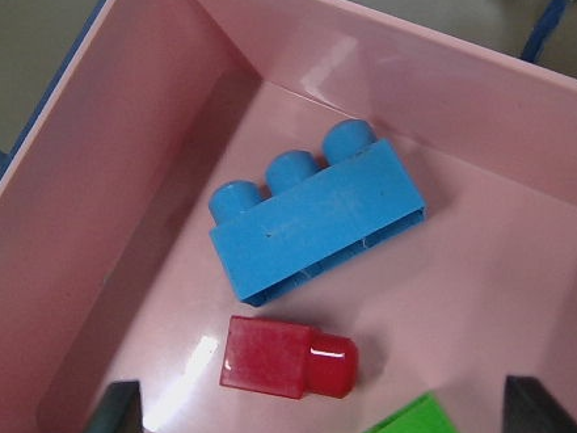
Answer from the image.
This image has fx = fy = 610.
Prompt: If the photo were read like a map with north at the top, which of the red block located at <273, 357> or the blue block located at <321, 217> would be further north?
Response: The blue block

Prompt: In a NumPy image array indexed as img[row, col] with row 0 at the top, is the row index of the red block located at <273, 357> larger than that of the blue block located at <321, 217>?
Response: Yes

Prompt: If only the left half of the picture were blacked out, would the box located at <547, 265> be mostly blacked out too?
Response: No

